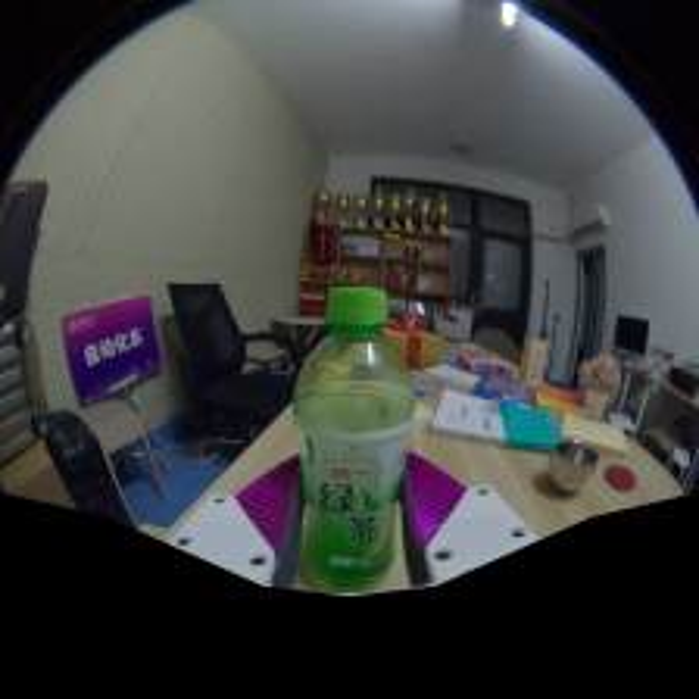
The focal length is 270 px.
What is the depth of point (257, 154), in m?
1.71
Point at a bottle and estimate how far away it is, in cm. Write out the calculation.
Location: (354, 394)
Edges: (304, 439), (407, 439)
Size in pixels = 407 − 304 = 103 px
True size ≈ 4.0 cm
Depth = focal length × true size ÷ size in pixels = 270 × 4.0 ÷ 103 = 10.5 cm
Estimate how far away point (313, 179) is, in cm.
296.3
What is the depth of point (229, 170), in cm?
147.3
